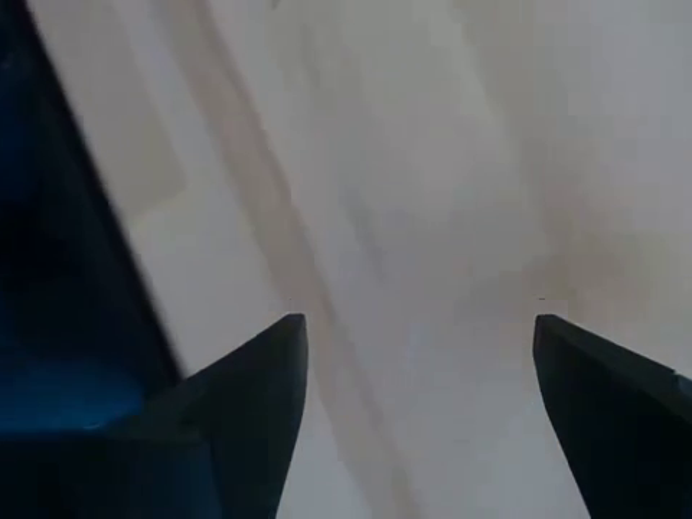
For the point at column 248, row 430 and the point at column 607, row 261, which is farther from the camera? Answer in a sentence.
Between the point at column 248, row 430 and the point at column 607, row 261, the one lying at greater depth is the point at column 607, row 261.
Say the depth of the point at column 369, row 404. No need to be exact. Answer in a sentence.
The camera sees the point at column 369, row 404 at a depth of 207 millimeters.
Find the depth of the point at column 144, row 342. No need to be exact. Answer in a sentence.
The point at column 144, row 342 lies at roughly 244 millimeters from the camera.
Tell me how far into the scene the point at column 131, row 95 sits, measured from the camera. No need to be exact. Answer in a sentence.
The range from the camera to the point at column 131, row 95 is 229 millimeters.
